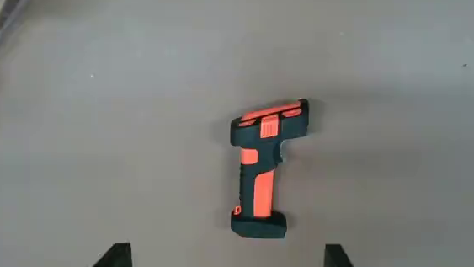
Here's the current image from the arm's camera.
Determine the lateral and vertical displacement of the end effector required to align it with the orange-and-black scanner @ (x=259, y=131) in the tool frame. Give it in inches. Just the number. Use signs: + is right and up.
0.8, 1.2
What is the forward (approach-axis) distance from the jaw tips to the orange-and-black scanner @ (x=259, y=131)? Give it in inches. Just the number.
10.3
